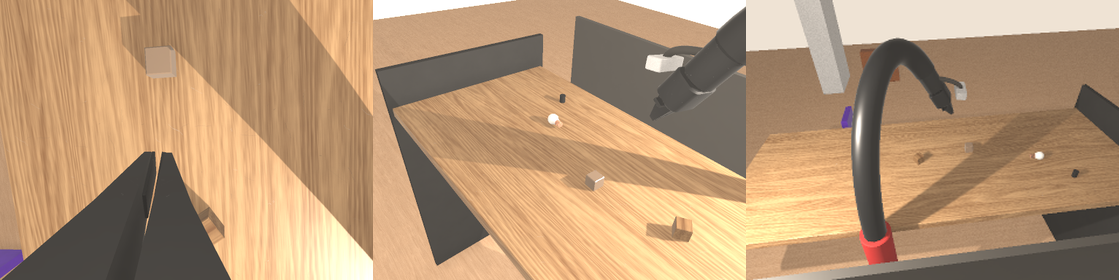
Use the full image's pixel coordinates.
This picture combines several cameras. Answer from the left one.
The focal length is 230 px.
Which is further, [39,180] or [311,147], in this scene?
[39,180]

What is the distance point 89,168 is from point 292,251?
0.29 meters

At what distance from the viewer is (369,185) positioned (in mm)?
271

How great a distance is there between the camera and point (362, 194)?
273mm

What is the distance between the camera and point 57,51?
1.006 ft

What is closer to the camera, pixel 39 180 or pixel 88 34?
pixel 88 34

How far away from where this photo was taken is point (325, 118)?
0.27 metres

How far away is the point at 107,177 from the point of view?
319mm

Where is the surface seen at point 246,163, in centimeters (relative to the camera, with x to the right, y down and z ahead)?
(7.4, 2.9, 28.9)

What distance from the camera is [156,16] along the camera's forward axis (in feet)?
0.93

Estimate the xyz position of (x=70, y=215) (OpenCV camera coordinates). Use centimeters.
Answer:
(-16.7, 10.8, 33.5)

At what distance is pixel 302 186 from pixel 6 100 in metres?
0.41

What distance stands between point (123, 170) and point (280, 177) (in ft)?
0.66

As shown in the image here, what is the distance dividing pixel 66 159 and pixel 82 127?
0.170 ft

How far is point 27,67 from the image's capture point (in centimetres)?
31.6

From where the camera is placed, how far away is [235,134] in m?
0.29

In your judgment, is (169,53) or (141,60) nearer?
(169,53)

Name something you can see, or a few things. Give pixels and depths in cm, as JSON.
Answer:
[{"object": "block", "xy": [160, 61], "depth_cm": 25.9}, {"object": "cube", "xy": [212, 225], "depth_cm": 27.2}]
